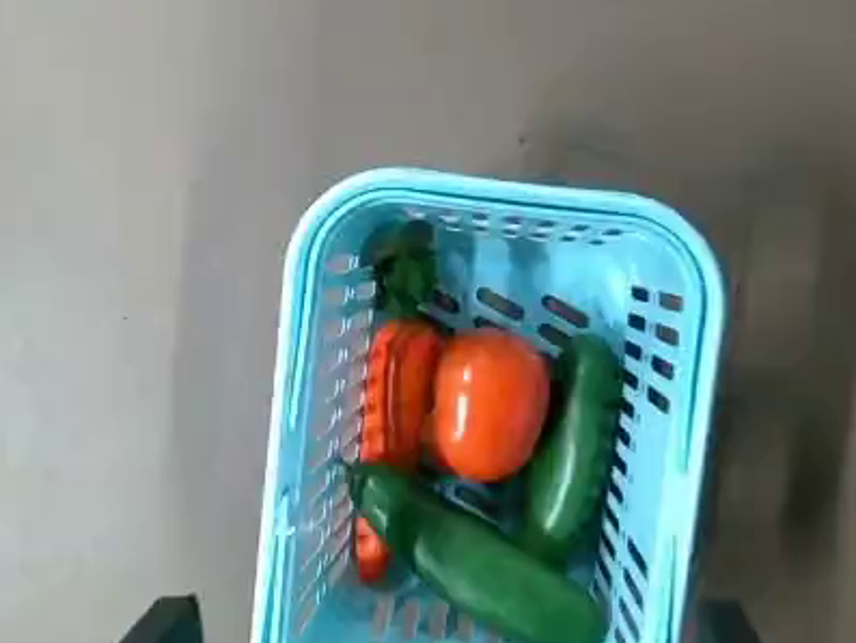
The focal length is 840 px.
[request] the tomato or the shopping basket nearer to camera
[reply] The shopping basket
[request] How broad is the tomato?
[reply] 2.6 inches
